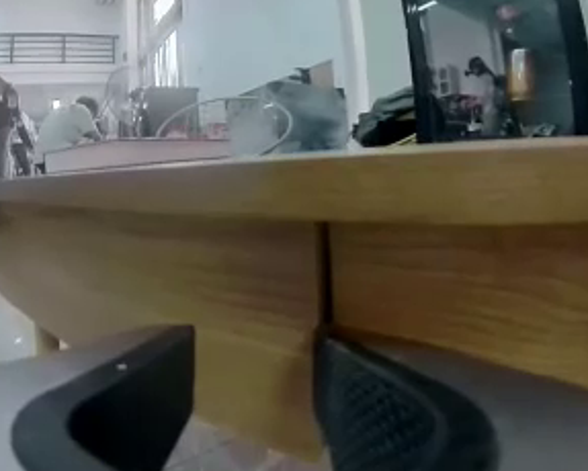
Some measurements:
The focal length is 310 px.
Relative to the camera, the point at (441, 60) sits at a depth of 0.59 m.
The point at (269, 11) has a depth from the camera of 1.97 m.
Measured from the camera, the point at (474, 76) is 0.55 m away.
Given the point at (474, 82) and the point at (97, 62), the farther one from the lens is the point at (97, 62).
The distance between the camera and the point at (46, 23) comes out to 3.96 m.
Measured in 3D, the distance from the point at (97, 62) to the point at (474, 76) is 6.98 m.
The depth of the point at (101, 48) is 4.86 m.
